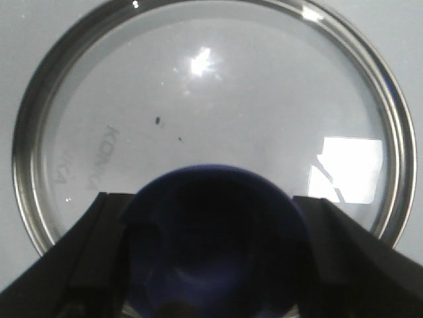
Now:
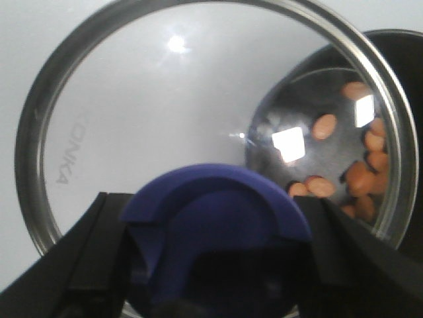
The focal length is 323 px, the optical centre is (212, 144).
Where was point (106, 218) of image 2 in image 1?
on the gripper
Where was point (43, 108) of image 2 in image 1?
moved
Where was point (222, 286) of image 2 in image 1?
moved
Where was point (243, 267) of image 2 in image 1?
moved
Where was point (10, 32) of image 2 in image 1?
out of view
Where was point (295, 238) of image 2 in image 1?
on the gripper
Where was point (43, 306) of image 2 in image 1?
on the gripper
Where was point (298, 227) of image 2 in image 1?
on the gripper
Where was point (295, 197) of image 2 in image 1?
on the gripper
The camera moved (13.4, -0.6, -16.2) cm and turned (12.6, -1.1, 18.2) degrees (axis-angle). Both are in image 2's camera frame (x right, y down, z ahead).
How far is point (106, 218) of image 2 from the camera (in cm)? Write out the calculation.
In image 1: it moves with the camera, so can't triangulate
Depth by eye ≈ 9.5 cm
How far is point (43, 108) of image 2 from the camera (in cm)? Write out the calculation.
In image 1: it moved, so can't triangulate
Depth by eye ≈ 15.8 cm
